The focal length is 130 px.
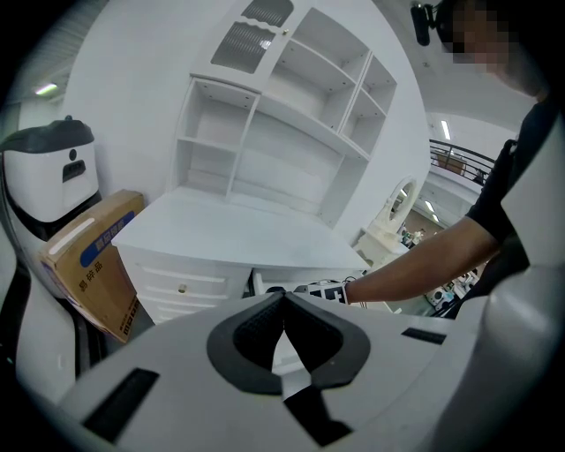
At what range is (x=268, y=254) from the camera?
16.16 inches

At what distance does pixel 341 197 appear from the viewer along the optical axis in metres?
0.86

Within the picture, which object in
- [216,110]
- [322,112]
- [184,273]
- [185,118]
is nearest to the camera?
[184,273]

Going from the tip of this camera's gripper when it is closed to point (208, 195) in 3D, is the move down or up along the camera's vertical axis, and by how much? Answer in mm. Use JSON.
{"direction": "up", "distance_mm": 208}

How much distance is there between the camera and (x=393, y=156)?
0.96 m

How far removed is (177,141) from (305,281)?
78.7 centimetres

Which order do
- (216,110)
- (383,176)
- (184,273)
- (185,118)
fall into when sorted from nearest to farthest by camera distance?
(184,273) < (185,118) < (216,110) < (383,176)

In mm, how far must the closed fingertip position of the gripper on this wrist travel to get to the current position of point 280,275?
373

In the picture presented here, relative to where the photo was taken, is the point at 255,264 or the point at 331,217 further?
the point at 331,217

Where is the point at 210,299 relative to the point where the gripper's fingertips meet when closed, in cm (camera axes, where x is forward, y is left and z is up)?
(28.0, 25.2, -19.6)

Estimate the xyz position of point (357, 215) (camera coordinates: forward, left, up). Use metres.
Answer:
(1.234, -0.752, 0.110)

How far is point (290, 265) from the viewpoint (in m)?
0.41

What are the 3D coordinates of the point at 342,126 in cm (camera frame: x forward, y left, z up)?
(53.6, -30.1, 49.7)

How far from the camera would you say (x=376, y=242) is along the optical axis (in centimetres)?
121.8

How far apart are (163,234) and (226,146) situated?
0.40 m

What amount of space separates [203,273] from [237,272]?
0.10 metres

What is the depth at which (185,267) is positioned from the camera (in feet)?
0.97

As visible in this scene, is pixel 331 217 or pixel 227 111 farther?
pixel 331 217

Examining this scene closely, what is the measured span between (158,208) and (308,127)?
77.6 cm

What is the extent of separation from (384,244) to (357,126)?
1.09 m

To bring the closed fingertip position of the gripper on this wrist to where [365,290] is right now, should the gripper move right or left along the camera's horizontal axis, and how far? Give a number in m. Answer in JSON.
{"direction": "right", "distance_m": 0.181}

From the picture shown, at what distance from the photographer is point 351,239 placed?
56.33 inches

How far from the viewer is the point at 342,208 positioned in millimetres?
841

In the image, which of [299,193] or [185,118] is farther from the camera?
[299,193]

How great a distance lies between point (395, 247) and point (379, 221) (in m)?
0.36

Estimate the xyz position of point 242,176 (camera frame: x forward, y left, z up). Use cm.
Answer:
(75.7, 23.9, 30.5)

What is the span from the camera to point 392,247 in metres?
1.17
